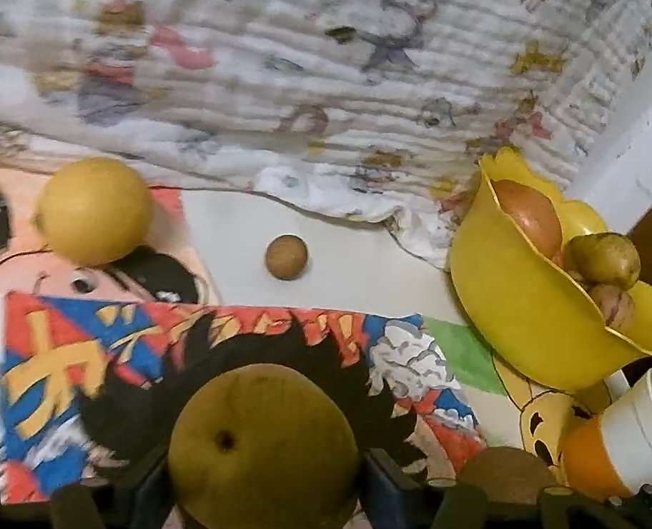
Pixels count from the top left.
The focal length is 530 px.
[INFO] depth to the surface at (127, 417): 21.2 centimetres
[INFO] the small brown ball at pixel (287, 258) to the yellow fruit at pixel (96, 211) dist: 12.4 centimetres
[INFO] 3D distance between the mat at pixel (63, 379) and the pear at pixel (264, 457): 13.7 centimetres
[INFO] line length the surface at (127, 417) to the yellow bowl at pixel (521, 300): 26.0 centimetres
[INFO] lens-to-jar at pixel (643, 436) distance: 28.5 centimetres
